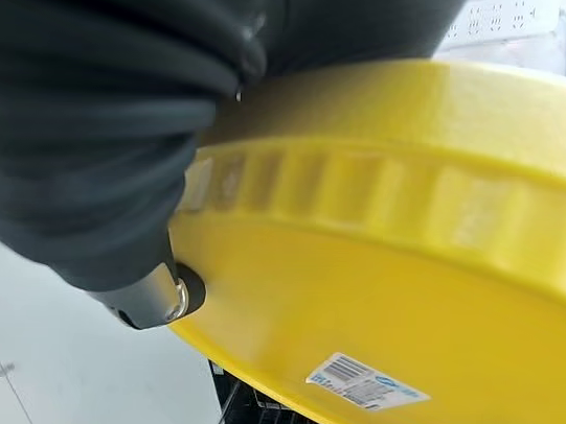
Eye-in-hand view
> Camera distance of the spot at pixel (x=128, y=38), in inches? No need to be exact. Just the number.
2
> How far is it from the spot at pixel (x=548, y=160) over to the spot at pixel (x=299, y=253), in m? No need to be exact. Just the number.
0.05
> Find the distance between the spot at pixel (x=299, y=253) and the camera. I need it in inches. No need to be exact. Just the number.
3
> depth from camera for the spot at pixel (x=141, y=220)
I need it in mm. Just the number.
65
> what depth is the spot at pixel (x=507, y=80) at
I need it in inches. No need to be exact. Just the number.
3
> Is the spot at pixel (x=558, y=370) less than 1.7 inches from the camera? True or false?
False.
